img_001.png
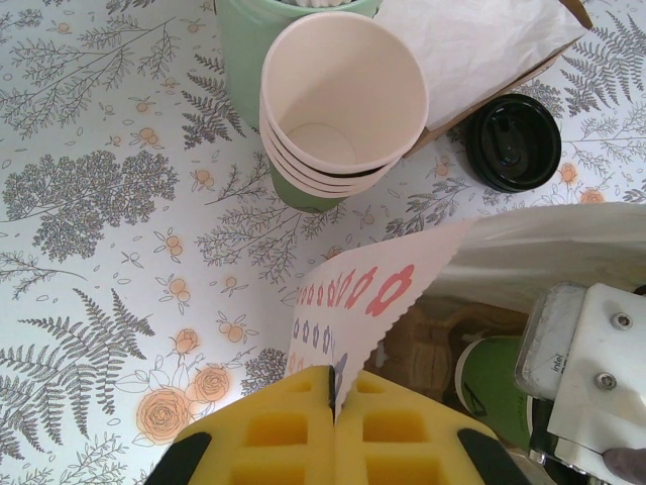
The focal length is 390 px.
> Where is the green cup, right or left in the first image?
Right.
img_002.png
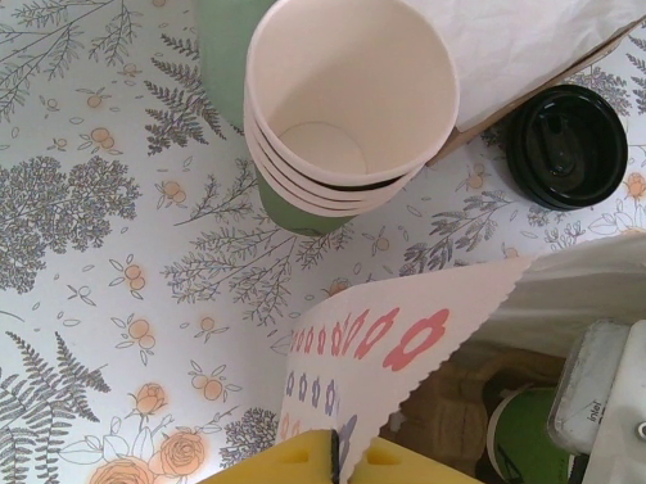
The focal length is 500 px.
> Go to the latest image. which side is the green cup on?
Right.
